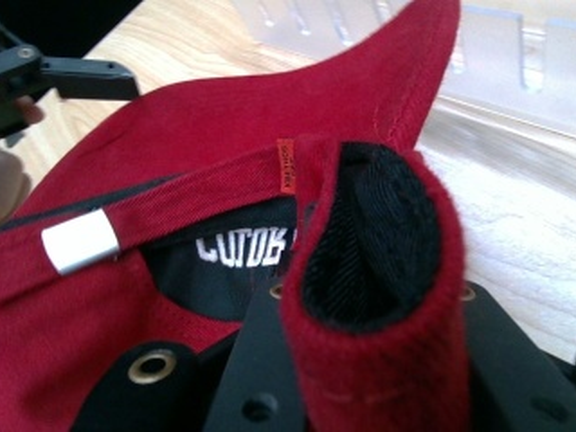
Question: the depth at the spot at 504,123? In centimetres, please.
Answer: That's 20.6 centimetres.

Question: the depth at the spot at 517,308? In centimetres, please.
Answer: That's 16.5 centimetres.

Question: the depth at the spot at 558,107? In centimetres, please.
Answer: That's 17.6 centimetres.

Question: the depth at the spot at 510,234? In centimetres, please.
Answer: That's 18.0 centimetres.

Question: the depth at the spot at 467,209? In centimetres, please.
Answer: That's 19.4 centimetres.

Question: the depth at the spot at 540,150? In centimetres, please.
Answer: That's 19.1 centimetres.

